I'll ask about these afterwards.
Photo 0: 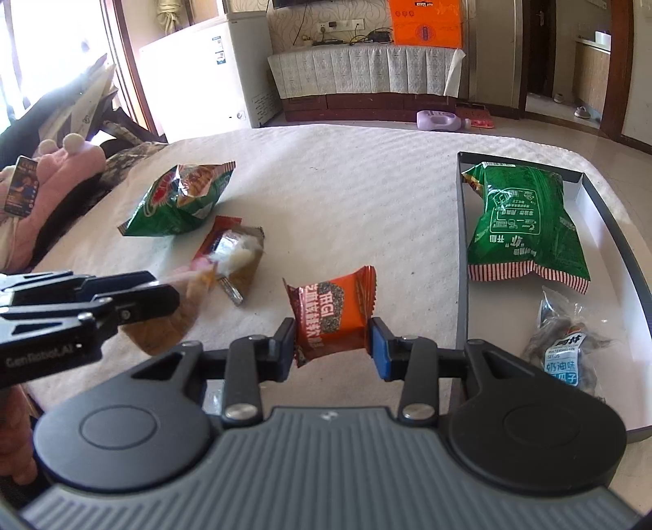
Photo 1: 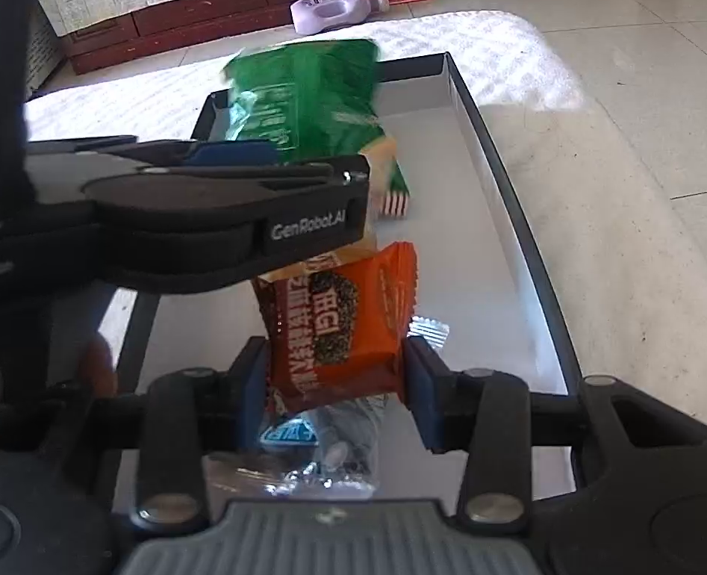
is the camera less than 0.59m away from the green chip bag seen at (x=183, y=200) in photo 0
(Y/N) Y.
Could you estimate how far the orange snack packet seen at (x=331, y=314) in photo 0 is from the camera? Maybe 0.132m.
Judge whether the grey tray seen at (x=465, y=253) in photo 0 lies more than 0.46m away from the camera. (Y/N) N.
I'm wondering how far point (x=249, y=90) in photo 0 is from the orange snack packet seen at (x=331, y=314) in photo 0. My estimate is 2.033m.
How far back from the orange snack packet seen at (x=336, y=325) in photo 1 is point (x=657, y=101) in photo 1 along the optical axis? by 1.000m
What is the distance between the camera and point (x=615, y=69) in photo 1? 1.262m or so.
